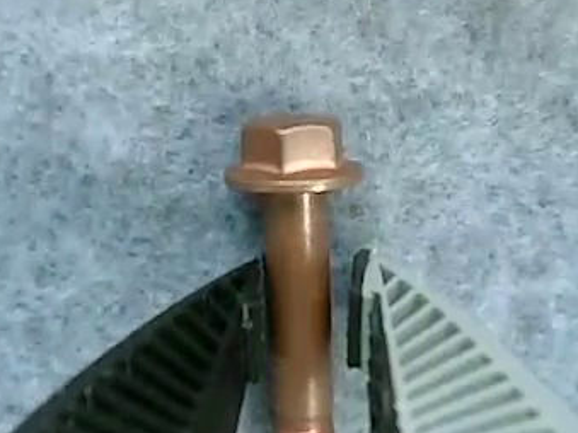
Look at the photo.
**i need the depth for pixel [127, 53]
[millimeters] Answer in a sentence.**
From the lens, pixel [127, 53] is about 112 millimetres away.

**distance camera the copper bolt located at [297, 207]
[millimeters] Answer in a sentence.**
The camera sees the copper bolt located at [297, 207] at a depth of 108 millimetres.

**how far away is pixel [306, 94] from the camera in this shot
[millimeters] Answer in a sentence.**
The z-distance from the camera to pixel [306, 94] is 116 millimetres.

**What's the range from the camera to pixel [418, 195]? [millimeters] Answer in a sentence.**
Seen from the camera, pixel [418, 195] lies at a depth of 120 millimetres.

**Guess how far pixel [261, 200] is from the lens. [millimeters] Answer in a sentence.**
Seen from the camera, pixel [261, 200] lies at a depth of 114 millimetres.

